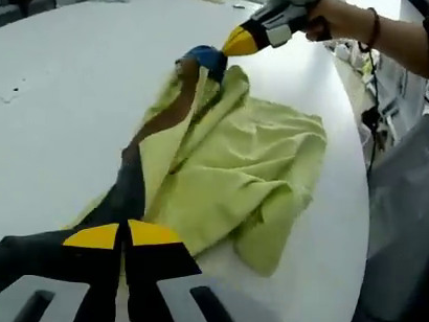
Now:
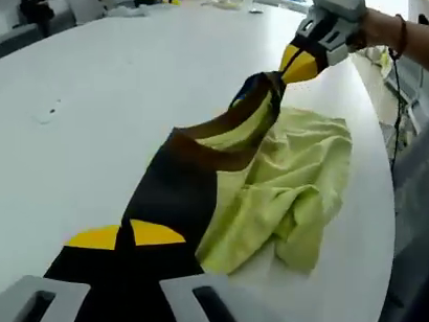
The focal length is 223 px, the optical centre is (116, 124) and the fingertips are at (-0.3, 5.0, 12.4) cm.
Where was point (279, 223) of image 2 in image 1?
[247, 216]
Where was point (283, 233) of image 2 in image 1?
[245, 227]
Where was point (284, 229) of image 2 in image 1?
[248, 223]
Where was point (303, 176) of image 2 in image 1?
[272, 169]
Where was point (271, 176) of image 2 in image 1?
[233, 164]
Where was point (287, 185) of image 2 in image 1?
[252, 176]
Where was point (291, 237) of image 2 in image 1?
[254, 233]
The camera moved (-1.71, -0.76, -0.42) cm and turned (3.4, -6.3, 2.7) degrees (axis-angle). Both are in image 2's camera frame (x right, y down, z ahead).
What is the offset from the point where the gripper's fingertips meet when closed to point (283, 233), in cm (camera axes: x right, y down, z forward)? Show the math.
Same point in image 1: (245, 227)
Lens distortion: too large to triangulate
Depth ≈ 13.5 cm
Right of the camera ≈ 14.5 cm
Down from the camera ≈ 9.5 cm
Offset = (right, down, depth) - fingertips = (14.5, 9.5, 13.5) - (-0.3, 5.0, 12.4) = (14.8, 4.5, 1.1) cm
Is that point where the fingertips would close? no
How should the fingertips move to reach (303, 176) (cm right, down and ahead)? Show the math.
Same point in image 1: (272, 169)
Lens distortion: too large to triangulate
Depth ≈ 17.4 cm
Right of the camera ≈ 20.6 cm
Down from the camera ≈ 5.7 cm
Offset = (right, down, depth) - fingertips = (20.6, 5.7, 17.4) - (-0.3, 5.0, 12.4) = (20.9, 0.7, 5.0) cm
Is that point where the fingertips would close? no
